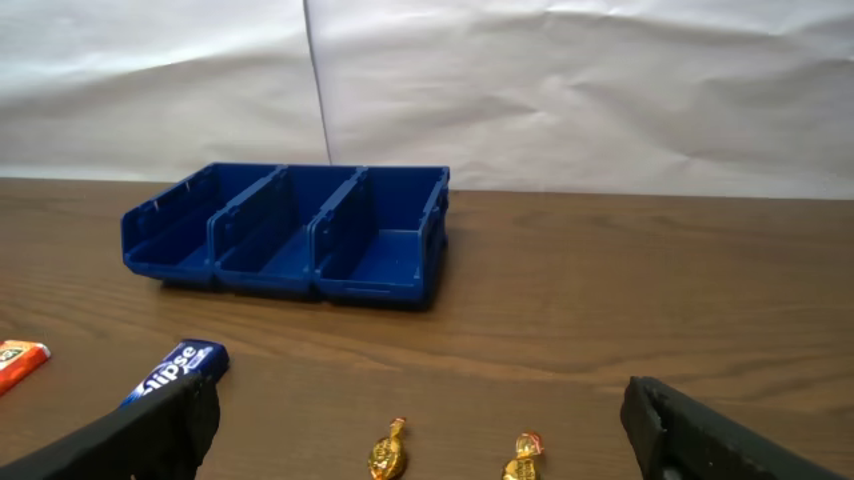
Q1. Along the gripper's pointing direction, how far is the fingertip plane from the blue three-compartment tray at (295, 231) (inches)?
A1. 15.3 inches

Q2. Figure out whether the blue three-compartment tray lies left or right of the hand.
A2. left

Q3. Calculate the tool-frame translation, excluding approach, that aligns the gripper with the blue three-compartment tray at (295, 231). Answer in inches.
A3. left 6.3 inches and down 6.3 inches

